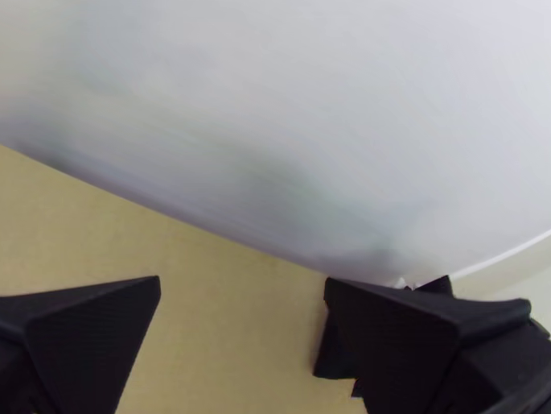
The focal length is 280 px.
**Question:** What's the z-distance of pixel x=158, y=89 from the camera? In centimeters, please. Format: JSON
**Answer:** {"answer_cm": 32.5}

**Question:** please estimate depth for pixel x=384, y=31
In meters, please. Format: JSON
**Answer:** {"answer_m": 0.260}

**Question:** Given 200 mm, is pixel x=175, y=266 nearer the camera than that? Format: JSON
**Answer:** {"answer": false}

